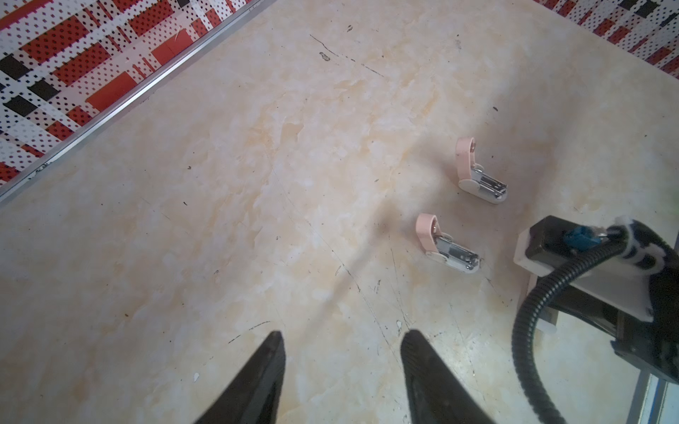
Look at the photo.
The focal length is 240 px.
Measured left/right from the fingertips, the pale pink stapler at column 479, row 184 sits 7 in right.
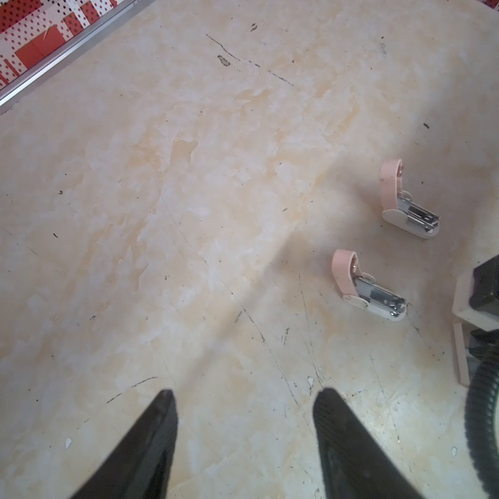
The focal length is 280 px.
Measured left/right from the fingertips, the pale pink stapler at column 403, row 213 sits 7 in right.
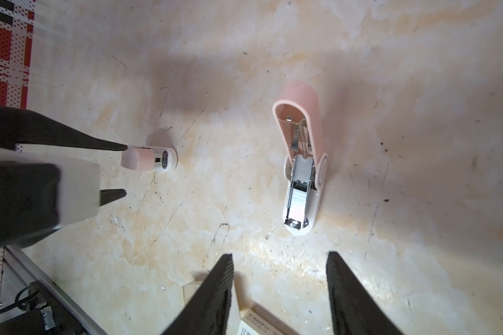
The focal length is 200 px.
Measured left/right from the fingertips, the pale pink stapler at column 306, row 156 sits 1 in right.
